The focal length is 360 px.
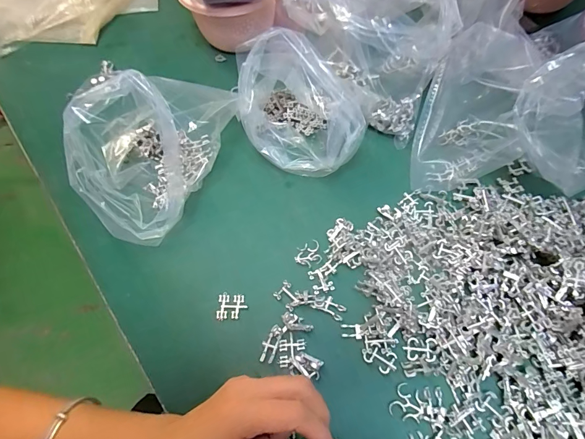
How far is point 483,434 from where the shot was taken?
30.5cm

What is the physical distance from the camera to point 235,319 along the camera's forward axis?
0.365 meters

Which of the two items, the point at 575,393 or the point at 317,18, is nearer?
the point at 575,393

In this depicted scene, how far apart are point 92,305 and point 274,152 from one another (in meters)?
0.957

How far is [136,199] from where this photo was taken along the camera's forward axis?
0.419 metres

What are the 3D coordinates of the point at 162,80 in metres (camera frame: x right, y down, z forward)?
(-0.140, -0.150, 0.389)

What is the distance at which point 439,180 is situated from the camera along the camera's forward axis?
43.0 cm

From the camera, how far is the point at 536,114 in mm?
330

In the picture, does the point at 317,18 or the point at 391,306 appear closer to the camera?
the point at 391,306

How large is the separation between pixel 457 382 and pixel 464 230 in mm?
150

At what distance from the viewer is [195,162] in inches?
17.91

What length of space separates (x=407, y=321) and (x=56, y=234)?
4.121 feet

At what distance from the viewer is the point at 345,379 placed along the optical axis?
0.331m

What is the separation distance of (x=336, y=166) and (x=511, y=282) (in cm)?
21.2

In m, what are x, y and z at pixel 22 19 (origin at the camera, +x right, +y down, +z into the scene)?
(-0.436, -0.323, 0.583)

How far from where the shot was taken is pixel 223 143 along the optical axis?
18.63 inches

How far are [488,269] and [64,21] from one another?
72.7cm

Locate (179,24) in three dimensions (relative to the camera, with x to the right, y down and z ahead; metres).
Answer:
(-0.189, -0.324, 0.600)

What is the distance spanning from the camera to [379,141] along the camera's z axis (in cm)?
47.3

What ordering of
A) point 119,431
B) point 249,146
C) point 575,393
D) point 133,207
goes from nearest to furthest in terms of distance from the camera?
point 119,431 < point 575,393 < point 133,207 < point 249,146

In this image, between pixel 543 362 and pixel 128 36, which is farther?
pixel 128 36

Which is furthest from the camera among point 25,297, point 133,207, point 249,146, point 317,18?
point 25,297

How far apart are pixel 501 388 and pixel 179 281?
0.328 metres
